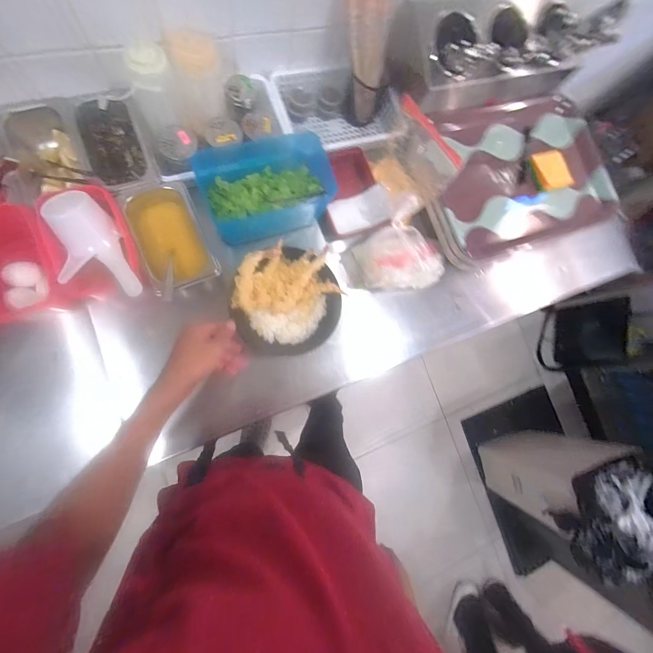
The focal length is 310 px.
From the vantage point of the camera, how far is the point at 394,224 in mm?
566

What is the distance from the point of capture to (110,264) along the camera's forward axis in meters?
0.481

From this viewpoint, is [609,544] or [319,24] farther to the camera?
[609,544]

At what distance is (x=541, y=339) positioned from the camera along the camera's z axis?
1559 millimetres

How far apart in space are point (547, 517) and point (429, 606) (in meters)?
0.635

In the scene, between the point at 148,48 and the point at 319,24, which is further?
the point at 319,24

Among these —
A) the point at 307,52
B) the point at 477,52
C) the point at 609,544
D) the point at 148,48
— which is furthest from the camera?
the point at 609,544

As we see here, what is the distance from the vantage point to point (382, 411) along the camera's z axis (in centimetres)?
142.0

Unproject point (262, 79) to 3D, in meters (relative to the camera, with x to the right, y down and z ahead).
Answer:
(-0.115, -0.447, 0.554)

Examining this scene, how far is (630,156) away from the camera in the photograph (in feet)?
3.840

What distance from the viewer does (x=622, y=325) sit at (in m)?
1.356

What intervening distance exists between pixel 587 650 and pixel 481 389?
863mm

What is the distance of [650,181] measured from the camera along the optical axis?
3.802ft

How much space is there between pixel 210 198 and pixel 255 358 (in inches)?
11.50

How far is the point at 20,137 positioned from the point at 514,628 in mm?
2044

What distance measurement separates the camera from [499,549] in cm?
137.6

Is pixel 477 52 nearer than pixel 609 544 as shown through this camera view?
Yes

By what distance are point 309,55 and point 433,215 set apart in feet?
1.239

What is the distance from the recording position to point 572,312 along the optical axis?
1.496 m

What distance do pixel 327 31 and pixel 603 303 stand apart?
5.179 feet

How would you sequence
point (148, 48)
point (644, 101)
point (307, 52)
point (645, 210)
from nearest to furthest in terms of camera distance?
point (148, 48), point (307, 52), point (644, 101), point (645, 210)

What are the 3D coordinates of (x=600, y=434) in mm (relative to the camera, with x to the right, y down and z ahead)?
(1269, 500, 1419)

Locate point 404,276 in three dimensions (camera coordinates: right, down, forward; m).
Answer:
(0.143, -0.092, 0.561)
